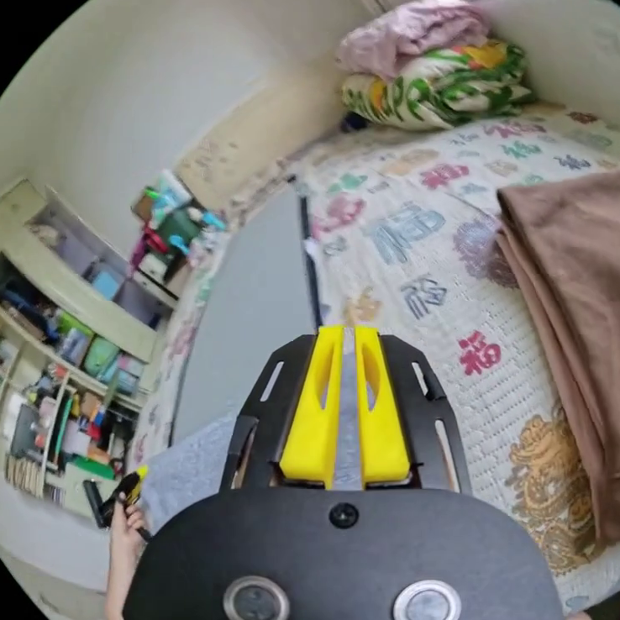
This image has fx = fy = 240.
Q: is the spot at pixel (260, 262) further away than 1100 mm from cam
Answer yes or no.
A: No.
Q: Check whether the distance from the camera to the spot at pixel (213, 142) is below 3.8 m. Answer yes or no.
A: Yes.
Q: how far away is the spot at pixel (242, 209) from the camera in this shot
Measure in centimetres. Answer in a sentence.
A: Along the camera's viewing axis, the spot at pixel (242, 209) is 182.1 cm out.
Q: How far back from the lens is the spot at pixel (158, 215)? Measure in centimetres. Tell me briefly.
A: The depth of the spot at pixel (158, 215) is 200.2 cm.
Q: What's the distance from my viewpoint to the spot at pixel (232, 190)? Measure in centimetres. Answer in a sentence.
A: The estimated depth of the spot at pixel (232, 190) from the camera is 218.0 cm.
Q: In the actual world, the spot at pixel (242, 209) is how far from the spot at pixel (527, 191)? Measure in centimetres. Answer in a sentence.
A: A string stretched from the spot at pixel (242, 209) to the spot at pixel (527, 191) would measure 190.9 cm.
